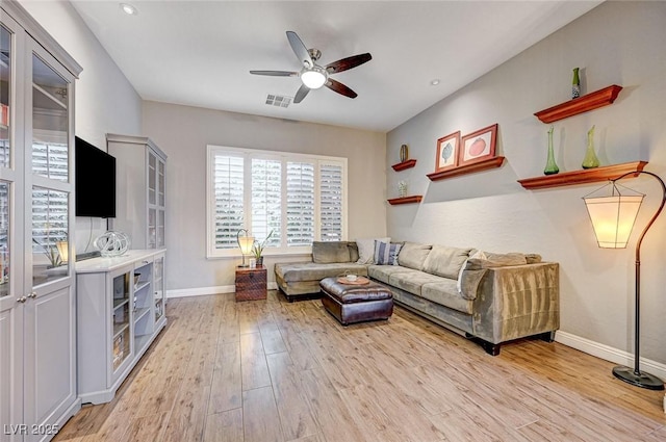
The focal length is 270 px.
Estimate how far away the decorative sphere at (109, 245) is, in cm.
253.1
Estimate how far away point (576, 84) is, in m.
2.672
